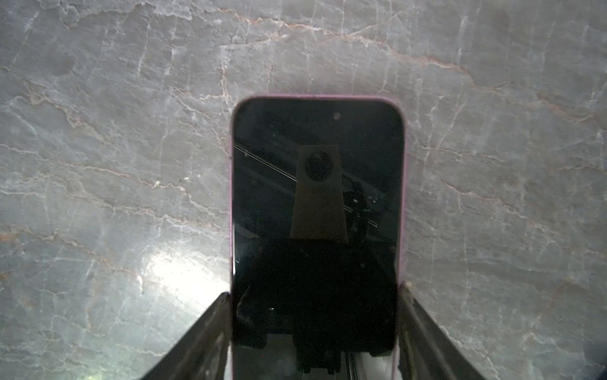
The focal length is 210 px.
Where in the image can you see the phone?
(317, 165)

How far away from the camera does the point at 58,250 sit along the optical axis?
0.374 feet

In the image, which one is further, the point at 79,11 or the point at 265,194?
the point at 79,11

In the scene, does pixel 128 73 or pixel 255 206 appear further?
pixel 128 73

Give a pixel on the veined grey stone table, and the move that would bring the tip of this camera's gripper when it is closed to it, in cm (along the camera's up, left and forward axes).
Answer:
[98,131], offset (7.5, 11.2, 1.9)

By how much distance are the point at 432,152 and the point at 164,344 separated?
0.171m

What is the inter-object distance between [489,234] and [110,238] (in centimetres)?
20.0

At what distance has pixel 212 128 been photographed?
0.113m

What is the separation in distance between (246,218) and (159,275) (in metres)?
0.066

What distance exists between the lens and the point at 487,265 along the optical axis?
113 mm

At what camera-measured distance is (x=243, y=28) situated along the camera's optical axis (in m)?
0.112

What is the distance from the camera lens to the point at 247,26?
0.112 m

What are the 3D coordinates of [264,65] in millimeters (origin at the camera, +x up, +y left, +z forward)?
(57, 25, 112)

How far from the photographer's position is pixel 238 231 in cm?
9.1

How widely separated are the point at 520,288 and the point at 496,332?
0.99 inches

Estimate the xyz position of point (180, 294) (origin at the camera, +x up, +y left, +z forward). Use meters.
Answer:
(-0.056, 0.070, 0.114)

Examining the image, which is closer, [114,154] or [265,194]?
[265,194]

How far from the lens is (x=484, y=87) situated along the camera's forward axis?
11.2 centimetres

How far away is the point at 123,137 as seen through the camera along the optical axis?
113mm
